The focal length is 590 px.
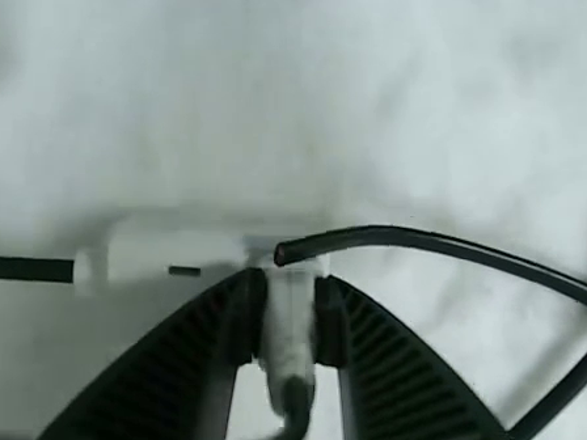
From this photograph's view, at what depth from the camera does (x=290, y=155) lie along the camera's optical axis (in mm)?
153

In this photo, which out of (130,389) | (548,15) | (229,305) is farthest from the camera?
(548,15)

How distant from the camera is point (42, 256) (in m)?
0.154

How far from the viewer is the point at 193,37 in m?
0.152

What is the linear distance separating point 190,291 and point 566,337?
0.099 meters

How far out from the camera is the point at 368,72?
5.99 inches

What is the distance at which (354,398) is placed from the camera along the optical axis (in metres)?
0.098

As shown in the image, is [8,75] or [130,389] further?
[8,75]

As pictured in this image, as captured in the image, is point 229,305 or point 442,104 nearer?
point 229,305

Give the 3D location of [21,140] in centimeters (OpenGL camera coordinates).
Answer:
(-6.9, 2.0, -15.3)

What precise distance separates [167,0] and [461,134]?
83 millimetres

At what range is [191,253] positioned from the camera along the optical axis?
6.04 inches

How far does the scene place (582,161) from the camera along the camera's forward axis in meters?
0.152

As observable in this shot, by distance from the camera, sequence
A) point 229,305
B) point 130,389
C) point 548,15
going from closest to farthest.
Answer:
point 130,389
point 229,305
point 548,15

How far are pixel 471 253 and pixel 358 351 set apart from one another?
52 mm

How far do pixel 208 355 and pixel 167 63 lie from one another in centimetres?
7.9

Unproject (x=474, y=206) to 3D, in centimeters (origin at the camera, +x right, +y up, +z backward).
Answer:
(4.8, 0.4, -15.3)

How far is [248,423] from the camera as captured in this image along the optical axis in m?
0.153

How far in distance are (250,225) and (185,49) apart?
48 millimetres

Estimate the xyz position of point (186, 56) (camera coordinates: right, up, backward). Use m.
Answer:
(-0.027, 0.042, -0.152)

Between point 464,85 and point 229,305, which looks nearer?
point 229,305

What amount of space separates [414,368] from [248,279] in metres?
0.045

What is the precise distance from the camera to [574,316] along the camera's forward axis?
0.153 meters
